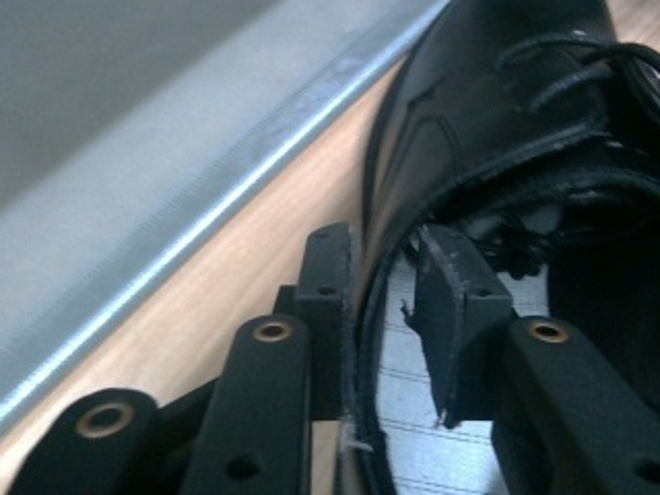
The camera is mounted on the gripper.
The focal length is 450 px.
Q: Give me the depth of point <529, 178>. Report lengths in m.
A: Close to 0.097 meters.
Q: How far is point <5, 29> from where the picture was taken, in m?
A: Close to 0.262 meters.
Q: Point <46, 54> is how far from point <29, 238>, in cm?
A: Looks like 11.6 centimeters.
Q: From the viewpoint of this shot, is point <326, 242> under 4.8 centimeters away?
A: Nope
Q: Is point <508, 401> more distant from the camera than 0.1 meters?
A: Nope
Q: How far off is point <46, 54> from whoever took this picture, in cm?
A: It's roughly 25.3 centimeters from the lens.
